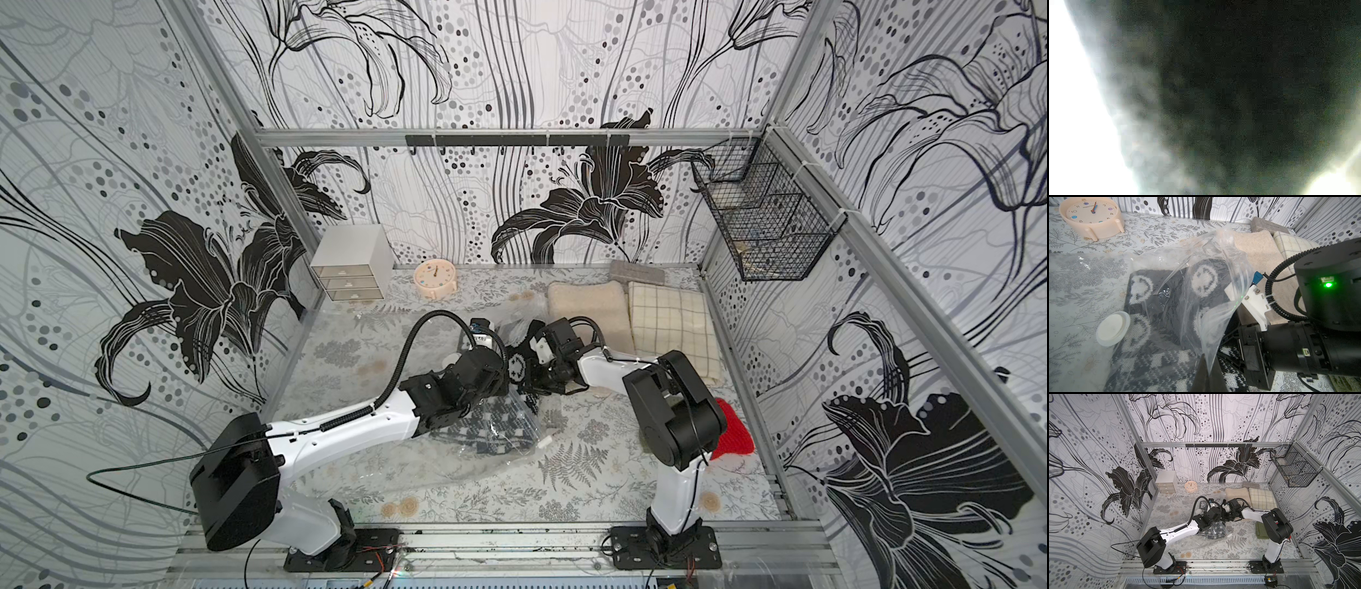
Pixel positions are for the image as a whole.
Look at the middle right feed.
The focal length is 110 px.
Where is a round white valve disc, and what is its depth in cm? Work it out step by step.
Pixel: (1112, 328)
Edge pixels: (1104, 319), (1123, 338)
Size in pixels = √((1123 − 1104)² + (338 − 319)²) = 27 px
True size ≈ 4.7 cm
Depth = focal length × true size / size in pixels = 110 × 4.7 / 27 = 19.1 cm
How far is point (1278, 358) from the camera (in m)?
0.136
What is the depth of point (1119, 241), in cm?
30.5
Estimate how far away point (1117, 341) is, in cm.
19.0
